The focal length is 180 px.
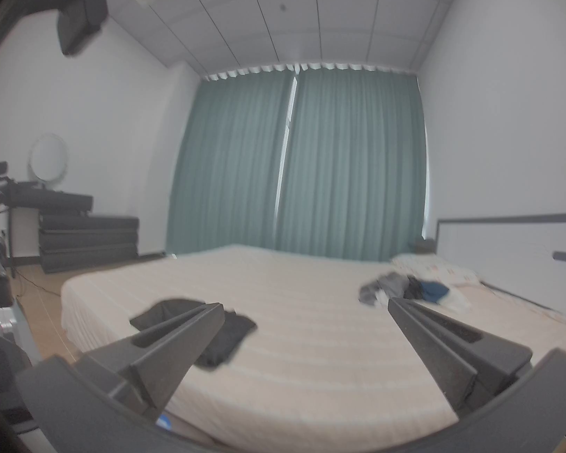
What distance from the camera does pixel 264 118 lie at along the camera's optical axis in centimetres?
205.3

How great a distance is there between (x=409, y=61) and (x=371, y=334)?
2878 mm

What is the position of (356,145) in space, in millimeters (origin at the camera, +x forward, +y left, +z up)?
(1798, -812, 897)

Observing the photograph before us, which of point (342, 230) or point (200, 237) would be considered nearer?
point (342, 230)

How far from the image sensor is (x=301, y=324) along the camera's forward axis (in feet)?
1.718

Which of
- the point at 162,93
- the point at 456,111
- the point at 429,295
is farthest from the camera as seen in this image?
the point at 162,93

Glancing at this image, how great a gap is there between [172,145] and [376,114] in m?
2.732

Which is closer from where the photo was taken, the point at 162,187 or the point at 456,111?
the point at 456,111

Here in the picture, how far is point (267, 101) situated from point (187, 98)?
1316mm

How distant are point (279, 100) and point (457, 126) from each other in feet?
6.608

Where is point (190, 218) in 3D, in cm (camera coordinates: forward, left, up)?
(231.3, 124.6, 9.2)

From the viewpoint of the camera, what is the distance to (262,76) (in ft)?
6.798

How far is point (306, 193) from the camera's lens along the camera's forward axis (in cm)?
194.1

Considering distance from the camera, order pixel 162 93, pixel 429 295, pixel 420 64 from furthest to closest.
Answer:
1. pixel 162 93
2. pixel 420 64
3. pixel 429 295

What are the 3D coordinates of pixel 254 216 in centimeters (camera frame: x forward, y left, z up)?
(208.9, 33.0, 11.2)

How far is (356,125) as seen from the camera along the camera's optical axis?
5.878ft

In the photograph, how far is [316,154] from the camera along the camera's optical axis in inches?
75.09

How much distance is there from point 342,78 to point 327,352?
2703mm

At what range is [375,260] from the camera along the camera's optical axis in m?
1.796

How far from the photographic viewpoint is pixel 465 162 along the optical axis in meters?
0.957

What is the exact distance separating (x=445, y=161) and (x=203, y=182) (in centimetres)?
277.7

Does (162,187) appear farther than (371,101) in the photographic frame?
Yes

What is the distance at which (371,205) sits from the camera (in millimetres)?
1784
